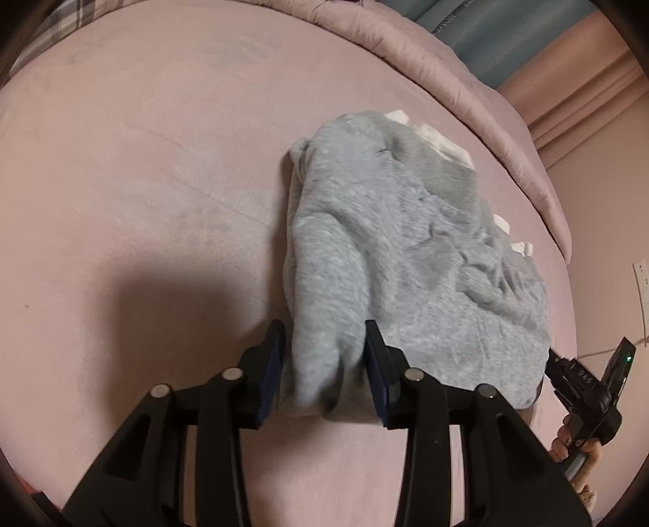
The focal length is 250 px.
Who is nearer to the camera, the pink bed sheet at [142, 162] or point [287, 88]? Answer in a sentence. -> The pink bed sheet at [142, 162] is nearer.
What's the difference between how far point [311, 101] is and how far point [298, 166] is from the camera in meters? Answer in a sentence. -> It's 0.059 m farther away.
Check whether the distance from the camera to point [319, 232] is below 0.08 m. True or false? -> False.
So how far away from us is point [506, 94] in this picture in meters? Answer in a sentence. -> It's roughly 0.823 m from the lens.
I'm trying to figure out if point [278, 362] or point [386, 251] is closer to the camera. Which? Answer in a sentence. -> Point [278, 362] is the nearer one.
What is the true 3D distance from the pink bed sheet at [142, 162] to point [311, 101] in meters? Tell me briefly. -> Close to 0.173 m.
